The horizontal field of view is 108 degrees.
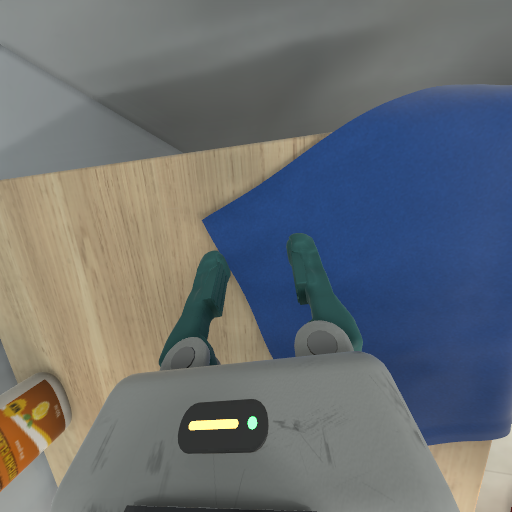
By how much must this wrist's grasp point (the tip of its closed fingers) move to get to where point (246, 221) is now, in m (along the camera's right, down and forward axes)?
(-0.010, -0.034, 0.054)

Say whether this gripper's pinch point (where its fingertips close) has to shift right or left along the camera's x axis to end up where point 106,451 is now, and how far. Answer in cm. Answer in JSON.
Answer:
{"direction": "left", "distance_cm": 3.2}

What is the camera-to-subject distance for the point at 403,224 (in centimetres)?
15.4

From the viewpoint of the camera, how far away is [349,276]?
0.561 ft

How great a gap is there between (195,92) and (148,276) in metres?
0.498

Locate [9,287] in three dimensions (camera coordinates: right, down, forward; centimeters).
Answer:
(-35.0, 4.5, 26.1)

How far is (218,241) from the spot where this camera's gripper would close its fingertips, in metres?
0.074

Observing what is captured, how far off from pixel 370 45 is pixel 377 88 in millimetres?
166

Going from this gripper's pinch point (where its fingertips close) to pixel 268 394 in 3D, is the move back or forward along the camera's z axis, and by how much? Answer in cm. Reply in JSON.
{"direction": "back", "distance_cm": 8.3}

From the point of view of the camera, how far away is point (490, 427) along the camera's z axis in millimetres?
174

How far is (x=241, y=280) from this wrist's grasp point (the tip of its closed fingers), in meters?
0.073

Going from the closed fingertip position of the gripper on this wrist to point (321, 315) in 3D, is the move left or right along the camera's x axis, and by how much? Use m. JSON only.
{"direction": "right", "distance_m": 0.024}

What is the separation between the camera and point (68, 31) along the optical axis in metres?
0.300

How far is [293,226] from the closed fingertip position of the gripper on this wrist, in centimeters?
6.5

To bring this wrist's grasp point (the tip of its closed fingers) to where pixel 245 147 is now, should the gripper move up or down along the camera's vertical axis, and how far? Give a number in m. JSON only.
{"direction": "up", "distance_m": 0.099}

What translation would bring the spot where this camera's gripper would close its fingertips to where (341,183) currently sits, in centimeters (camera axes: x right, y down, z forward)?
(7.2, -6.2, 3.3)

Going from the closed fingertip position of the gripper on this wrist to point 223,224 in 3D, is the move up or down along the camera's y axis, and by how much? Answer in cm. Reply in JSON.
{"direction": "up", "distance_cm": 3.2}

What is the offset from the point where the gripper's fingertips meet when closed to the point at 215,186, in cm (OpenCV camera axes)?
(-4.0, -6.9, 5.6)

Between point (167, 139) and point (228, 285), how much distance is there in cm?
76.2

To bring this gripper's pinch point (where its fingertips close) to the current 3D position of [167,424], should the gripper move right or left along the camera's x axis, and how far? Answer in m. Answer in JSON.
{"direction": "left", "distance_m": 0.020}
